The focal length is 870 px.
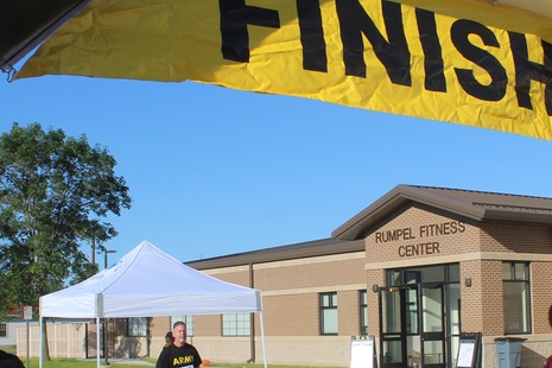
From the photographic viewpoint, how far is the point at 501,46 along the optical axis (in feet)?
20.0

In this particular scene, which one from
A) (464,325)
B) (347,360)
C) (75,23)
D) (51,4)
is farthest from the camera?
(347,360)

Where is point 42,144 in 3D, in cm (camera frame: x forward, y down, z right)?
(4674, -203, -1227)

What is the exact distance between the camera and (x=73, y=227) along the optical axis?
154 feet

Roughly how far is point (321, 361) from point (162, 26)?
90.2 feet

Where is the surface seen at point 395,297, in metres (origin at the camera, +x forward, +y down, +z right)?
(26.92, 3.53, 3.74)

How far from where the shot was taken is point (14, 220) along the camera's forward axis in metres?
46.1

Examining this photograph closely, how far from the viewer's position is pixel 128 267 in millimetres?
16189

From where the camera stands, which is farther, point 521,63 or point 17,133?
point 17,133

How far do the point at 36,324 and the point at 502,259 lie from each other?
3421 centimetres

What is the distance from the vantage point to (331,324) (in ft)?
104

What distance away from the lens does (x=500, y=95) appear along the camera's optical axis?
6.01m

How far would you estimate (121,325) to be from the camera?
44476 mm

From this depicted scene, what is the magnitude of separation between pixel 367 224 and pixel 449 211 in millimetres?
3886

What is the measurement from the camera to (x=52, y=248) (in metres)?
45.9

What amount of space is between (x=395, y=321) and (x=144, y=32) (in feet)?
75.4

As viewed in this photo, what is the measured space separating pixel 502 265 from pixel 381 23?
1962cm

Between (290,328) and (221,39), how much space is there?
29.0 metres

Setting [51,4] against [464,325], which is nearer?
[51,4]

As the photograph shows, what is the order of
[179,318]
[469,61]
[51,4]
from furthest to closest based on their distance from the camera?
[179,318] → [469,61] → [51,4]

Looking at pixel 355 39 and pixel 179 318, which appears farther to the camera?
pixel 179 318

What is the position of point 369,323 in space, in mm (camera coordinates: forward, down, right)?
(27168, 4389, 2954)

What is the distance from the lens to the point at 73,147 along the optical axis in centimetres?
4728
